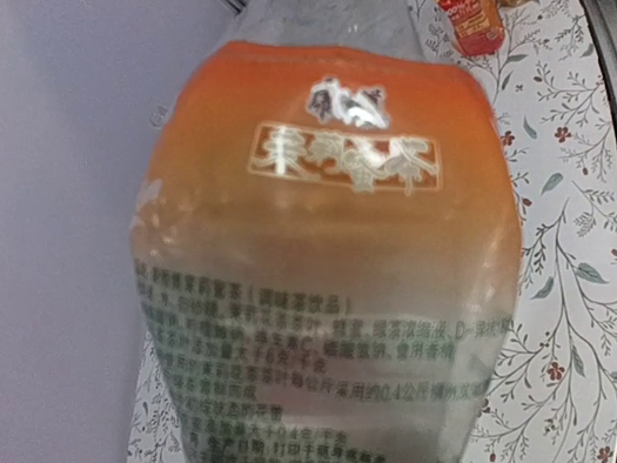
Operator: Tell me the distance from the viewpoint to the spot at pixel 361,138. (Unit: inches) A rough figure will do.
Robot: 2
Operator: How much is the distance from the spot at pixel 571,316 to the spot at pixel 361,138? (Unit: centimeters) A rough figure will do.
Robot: 35
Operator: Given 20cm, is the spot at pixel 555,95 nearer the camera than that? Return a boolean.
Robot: False
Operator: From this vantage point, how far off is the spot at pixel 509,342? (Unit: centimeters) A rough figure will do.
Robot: 33
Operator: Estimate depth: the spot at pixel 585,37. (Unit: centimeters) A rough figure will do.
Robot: 36
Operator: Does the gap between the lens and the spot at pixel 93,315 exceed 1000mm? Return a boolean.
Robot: False
